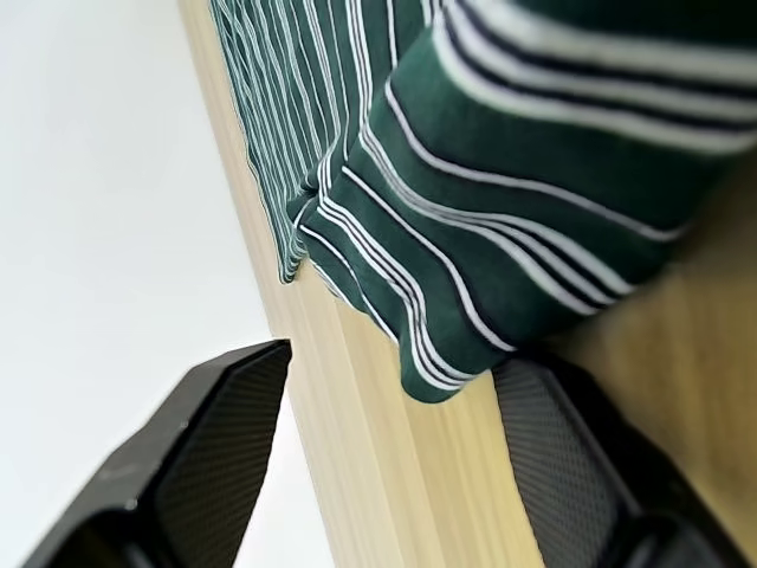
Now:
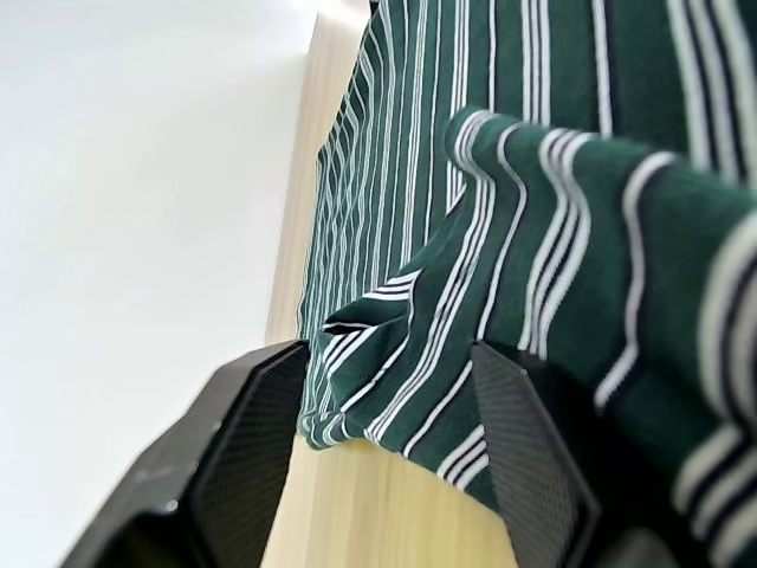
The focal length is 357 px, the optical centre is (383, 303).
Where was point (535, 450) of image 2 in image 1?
on the gripper
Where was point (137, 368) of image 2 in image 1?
[177, 319]
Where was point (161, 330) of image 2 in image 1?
[181, 278]
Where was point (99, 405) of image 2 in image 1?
[160, 360]
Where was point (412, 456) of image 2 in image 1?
moved
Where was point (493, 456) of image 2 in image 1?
on the gripper
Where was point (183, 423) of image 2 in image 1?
on the gripper
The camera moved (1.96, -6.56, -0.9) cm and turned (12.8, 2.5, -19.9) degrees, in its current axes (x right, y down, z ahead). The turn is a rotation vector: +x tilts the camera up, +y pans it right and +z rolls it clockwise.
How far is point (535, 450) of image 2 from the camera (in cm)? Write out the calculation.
Match in image 1: it moves with the camera, so can't triangulate
Estimated depth ≈ 6.5 cm
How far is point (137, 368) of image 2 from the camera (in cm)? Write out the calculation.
Match in image 1: (177, 319)
Lens distortion: small
Without the rotation = (177, 319) rotated by (-12.8, -2.5, 19.9) degrees = (146, 323)
Disparity in y = 323 − 368 = -45 px
Pixels from centre = 323 − 303 = 20 px
Depth = (focal length × move down − pixels from centre × move ahead) / disparity = (357 × (-6.56) − 20 × (-0.9)) / (-45) = (-2341.92 − (-18)) / (-45) = -2323.92 / (-45) = 51.6 cm
